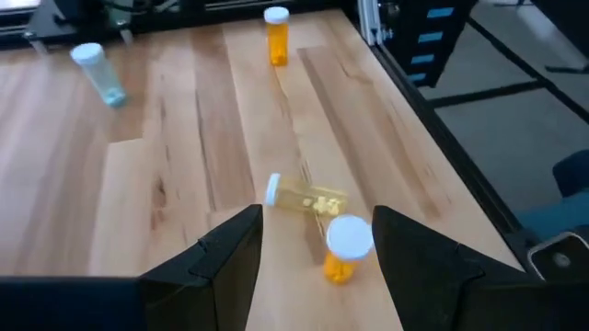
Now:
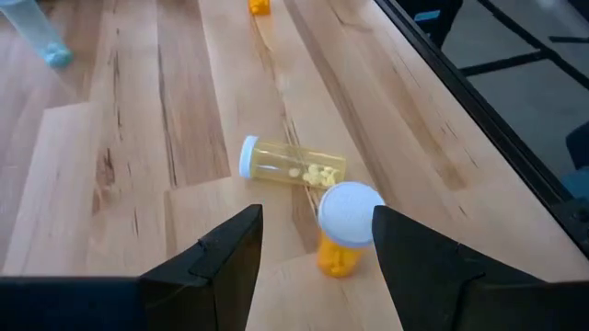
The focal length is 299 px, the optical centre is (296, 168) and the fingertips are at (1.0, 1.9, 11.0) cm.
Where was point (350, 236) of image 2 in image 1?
[348, 252]
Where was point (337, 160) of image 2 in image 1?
[340, 195]
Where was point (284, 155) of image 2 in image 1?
[299, 189]
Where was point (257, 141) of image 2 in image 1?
[279, 177]
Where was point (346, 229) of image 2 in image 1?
[345, 247]
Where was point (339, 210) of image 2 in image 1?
[340, 234]
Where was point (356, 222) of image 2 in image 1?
[353, 243]
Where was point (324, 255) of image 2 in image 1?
[328, 267]
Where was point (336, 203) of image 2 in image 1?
[338, 229]
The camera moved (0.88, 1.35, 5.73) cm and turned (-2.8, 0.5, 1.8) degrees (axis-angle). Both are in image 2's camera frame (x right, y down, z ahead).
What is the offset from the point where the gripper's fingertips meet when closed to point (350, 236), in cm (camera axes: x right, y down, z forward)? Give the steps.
Match in image 1: (348, 252)
Lens distortion: small
With the camera's turn undone = (348, 252) rotated by (2.8, -0.5, -1.8) degrees = (347, 235)
Shift in x = 347 - 350 = -3 px, too small to triangulate
Depth ≈ 11.1 cm
Right of the camera = (x - centre x) · depth / focal length = (350 - 296) · 11.1 / 299 = 2.0 cm
Down from the camera = (y - centre y) · depth / focal length = (236 - 168) · 11.1 / 299 = 2.5 cm
From the fingertips = (right, down, depth) - fingertips = (2.0, 2.5, 11.1) - (1.0, 1.9, 11.0) = (1.0, 0.6, 0.1) cm
Between the fingers? yes
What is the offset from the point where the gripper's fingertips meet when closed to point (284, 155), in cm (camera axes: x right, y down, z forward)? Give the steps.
Match in image 1: (299, 189)
Lens distortion: small
With the camera's turn undone = (299, 189) rotated by (2.8, -0.5, -1.8) degrees = (297, 174)
Shift in y = 174 - 155 = 19 px
Pixels from centre = 174 - 168 = 6 px
Depth = (focal length · move down - pixels from centre · move ahead) / shift = (299 · 1.35 - 6 · 5.73) / 19 = (403.65 - 34.38) / 19 = 369.27 / 19 = 19.4 cm
Right of the camera = (x - centre x) · depth / focal length = (284 - 296) · 19.4 / 299 = -0.8 cm
Down from the camera = (y - centre y) · depth / focal length = (155 - 168) · 19.4 / 299 = -0.8 cm
From the fingertips = (right, down, depth) - fingertips = (-0.8, -0.8, 19.4) - (1.0, 1.9, 11.0) = (-1.8, -2.7, 8.4) cm
Between the fingers? no
